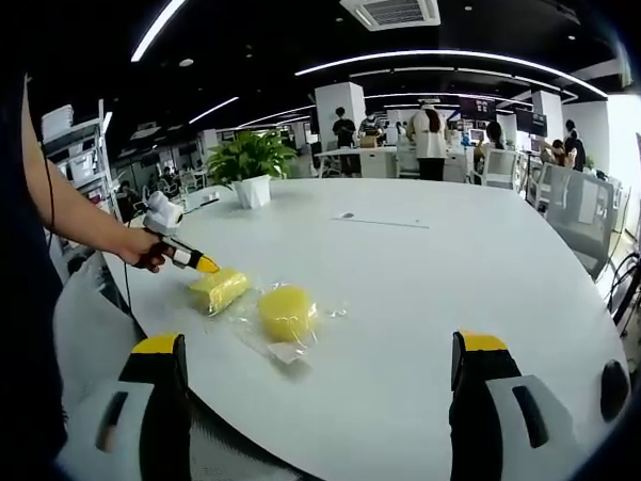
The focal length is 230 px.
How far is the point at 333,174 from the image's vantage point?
14.942 ft

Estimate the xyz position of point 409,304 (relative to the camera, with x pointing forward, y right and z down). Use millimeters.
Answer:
(314, 134, 97)

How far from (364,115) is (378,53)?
2825 millimetres

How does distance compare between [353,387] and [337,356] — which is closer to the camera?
[353,387]

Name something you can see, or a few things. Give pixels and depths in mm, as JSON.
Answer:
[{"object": "white table", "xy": [435, 306], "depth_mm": 297}, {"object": "flat block", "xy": [219, 289], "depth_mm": 342}, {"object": "round block", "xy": [285, 313], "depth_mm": 281}]

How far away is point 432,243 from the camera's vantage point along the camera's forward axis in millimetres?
465

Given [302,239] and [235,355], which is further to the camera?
[302,239]

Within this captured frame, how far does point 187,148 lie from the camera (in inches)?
214.32

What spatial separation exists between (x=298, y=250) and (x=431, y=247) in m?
0.30

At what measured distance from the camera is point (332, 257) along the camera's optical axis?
1.553ft

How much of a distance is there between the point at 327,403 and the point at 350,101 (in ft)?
20.60

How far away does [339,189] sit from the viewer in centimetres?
100.7

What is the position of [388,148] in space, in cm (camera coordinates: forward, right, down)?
(323.7, 108.2, -145.0)

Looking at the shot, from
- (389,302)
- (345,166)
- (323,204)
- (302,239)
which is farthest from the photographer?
(345,166)

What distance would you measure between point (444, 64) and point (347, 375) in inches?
221.69

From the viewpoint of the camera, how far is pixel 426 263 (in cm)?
40.1

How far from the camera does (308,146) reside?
20.212 ft

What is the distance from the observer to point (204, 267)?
390 millimetres
